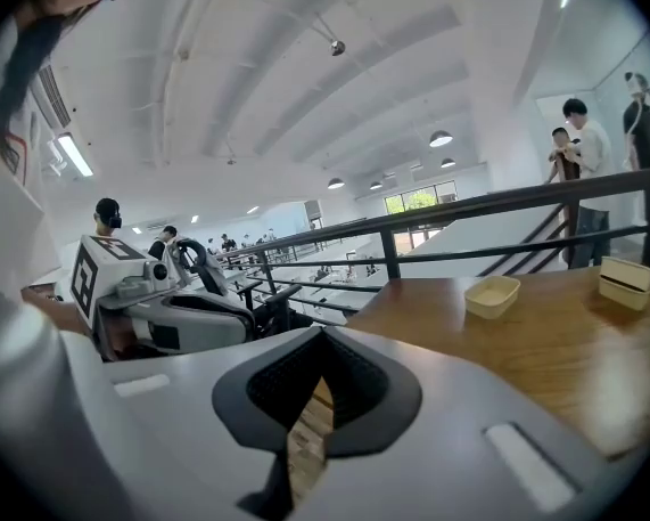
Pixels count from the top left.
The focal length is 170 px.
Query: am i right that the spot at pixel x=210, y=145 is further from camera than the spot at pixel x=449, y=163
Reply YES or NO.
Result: NO.
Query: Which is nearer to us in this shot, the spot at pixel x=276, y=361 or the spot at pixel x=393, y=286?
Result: spot at pixel x=276, y=361
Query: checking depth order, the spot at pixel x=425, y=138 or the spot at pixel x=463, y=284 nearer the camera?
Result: spot at pixel x=463, y=284
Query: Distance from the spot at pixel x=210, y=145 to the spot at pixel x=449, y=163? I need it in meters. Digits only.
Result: 6.82
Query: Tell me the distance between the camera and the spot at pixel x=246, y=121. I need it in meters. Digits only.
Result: 2.73
